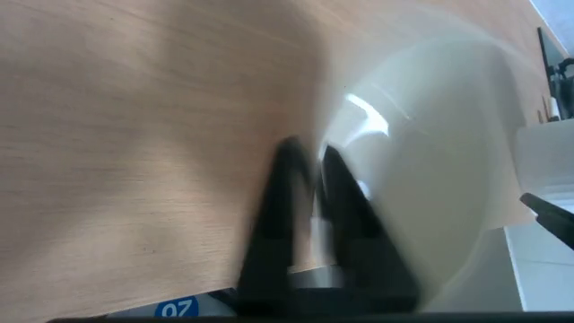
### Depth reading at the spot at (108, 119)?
I'd say 13.0 cm.

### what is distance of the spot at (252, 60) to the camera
Close to 16.0 cm.

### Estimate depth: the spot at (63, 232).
About 11.7 cm from the camera.

